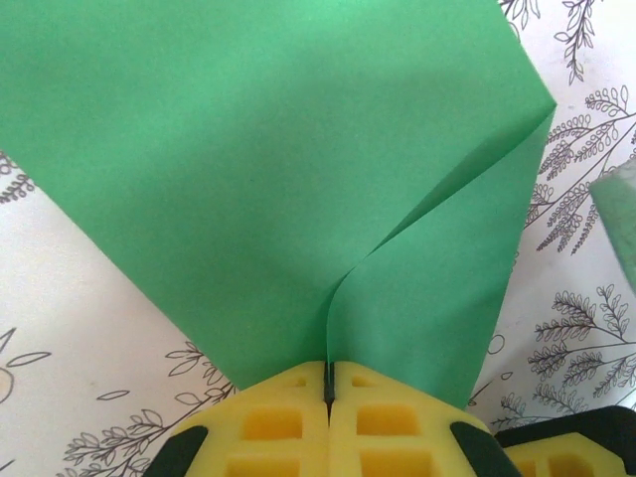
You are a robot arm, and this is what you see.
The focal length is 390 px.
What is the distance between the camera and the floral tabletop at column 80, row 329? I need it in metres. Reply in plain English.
Measured from the camera, the floral tabletop at column 80, row 329 is 0.076 metres away.
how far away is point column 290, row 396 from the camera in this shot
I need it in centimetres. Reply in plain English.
The estimated depth of point column 290, row 396 from the camera is 7.3 centimetres.
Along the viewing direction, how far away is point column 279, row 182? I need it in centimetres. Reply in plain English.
The depth of point column 279, row 182 is 8.2 centimetres.
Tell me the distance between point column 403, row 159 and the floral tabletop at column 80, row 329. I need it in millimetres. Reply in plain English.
Point column 403, row 159 and the floral tabletop at column 80, row 329 sit about 77 millimetres from each other.
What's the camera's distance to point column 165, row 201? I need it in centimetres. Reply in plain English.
The estimated depth of point column 165, row 201 from the camera is 7.6 centimetres.
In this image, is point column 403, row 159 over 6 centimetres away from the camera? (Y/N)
Y
